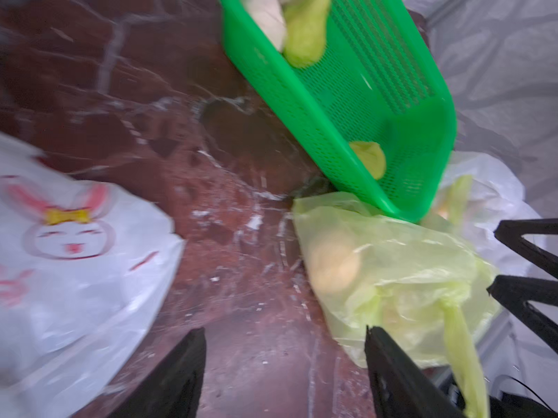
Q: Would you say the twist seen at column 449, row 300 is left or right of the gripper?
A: Right
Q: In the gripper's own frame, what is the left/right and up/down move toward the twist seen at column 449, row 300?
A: Right by 18.6 cm; down by 12.2 cm
